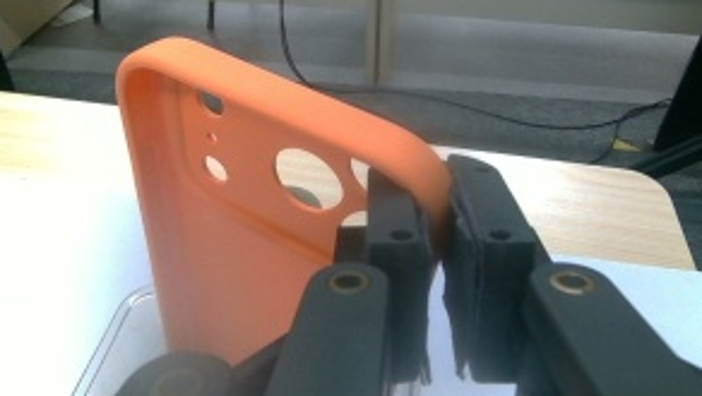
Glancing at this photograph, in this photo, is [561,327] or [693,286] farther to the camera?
[693,286]

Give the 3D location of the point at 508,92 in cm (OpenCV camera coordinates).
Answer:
(48.5, -32.6, 156.6)

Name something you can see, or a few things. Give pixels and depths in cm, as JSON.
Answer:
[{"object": "case", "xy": [234, 229], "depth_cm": 14.2}]

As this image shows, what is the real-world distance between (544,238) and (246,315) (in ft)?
0.700

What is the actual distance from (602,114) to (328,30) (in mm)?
901

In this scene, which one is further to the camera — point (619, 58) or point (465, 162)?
point (619, 58)

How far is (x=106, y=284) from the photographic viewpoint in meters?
0.271

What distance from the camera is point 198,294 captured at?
6.75 inches

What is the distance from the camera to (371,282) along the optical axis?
69 millimetres

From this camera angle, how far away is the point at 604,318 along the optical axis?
0.062 metres

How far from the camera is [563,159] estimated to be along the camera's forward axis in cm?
136.5

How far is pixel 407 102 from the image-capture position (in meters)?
1.538

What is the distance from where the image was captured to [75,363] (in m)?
0.242

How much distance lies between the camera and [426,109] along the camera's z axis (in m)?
1.513

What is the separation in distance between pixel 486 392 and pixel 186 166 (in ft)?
0.544

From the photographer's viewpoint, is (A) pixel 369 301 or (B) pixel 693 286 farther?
(B) pixel 693 286

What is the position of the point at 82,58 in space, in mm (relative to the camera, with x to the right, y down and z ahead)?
(-860, -451, 1703)

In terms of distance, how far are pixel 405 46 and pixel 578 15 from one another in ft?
1.772
